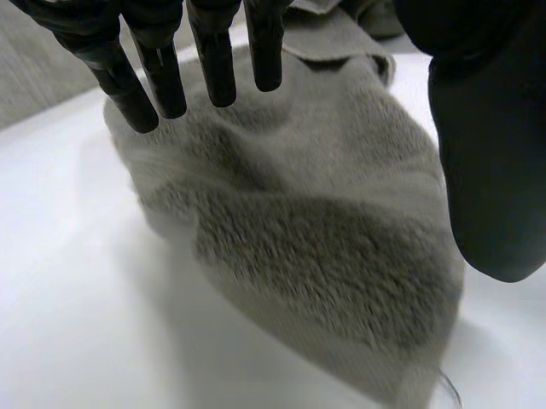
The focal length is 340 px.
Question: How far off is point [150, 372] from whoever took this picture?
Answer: 16.8 centimetres

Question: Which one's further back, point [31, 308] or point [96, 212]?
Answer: Point [96, 212]

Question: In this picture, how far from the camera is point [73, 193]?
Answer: 32.8 centimetres

